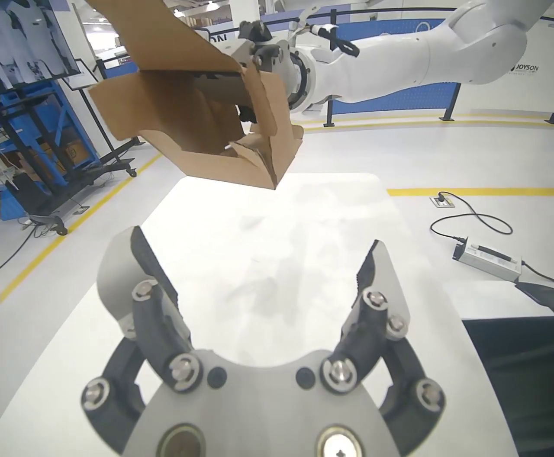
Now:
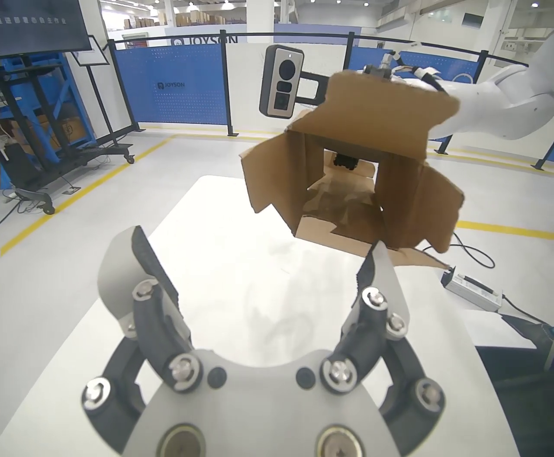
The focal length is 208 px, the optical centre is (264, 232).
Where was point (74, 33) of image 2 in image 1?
[60, 59]
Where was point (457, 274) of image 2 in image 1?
[470, 244]
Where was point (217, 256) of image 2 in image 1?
[189, 253]
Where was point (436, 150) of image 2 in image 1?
[441, 118]
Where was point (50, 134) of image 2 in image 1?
[55, 160]
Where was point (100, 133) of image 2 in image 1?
[102, 152]
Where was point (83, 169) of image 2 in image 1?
[90, 188]
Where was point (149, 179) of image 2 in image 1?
[151, 190]
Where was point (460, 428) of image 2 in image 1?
hidden
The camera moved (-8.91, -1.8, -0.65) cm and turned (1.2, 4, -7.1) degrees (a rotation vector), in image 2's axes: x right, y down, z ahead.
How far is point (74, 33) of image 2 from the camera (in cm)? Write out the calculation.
In image 1: (60, 59)
Lens distortion: too large to triangulate
Depth by eye ≈ 154.9 cm
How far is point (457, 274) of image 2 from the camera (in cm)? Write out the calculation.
In image 1: (470, 244)
Lens distortion: too large to triangulate
Depth by eye ≈ 105.8 cm
